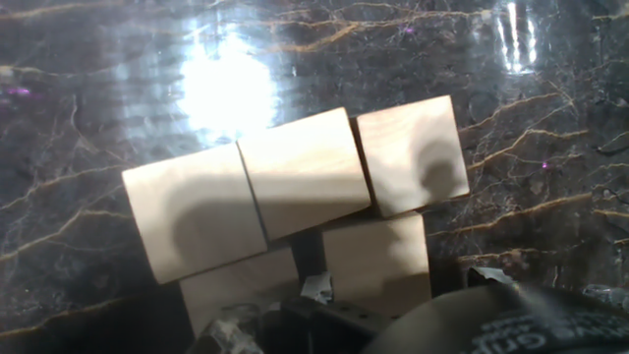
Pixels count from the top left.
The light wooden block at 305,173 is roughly 4.9 centimetres across.
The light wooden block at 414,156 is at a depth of 20.7 centimetres.
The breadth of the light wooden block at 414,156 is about 4.7 centimetres.
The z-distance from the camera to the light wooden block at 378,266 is 20.9 centimetres.
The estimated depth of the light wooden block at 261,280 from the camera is 19.7 centimetres.
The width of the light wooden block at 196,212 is 4.8 centimetres.
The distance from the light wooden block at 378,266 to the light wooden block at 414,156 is 5.4 centimetres.
